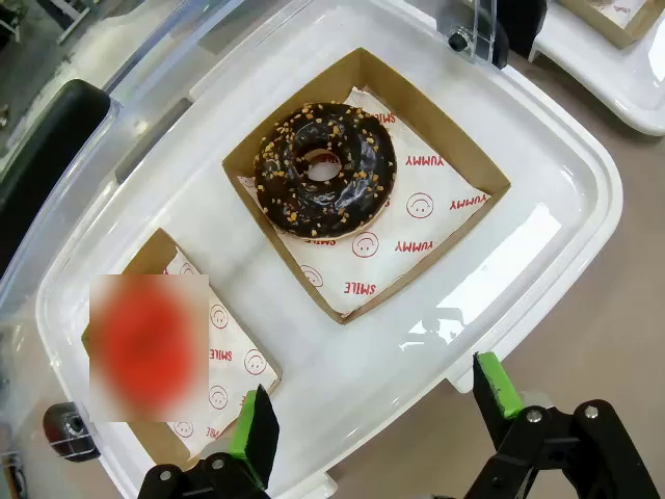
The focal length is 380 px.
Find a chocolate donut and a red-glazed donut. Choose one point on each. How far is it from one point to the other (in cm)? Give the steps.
Chocolate donut: at (306, 207), depth ≈ 22.3 cm
Red-glazed donut: at (143, 350), depth ≈ 24.6 cm
Difference in the image plane ≈ 15.7 cm
Depth difference = 24.6 − 22.3 = 2.3 cm
Distance = √(difference in the image plane² + depth difference²) = √(15.7² + 2.3²) = 15.9 cm
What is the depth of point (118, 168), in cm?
29.0
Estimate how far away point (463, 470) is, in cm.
21.8
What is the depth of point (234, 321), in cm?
25.2
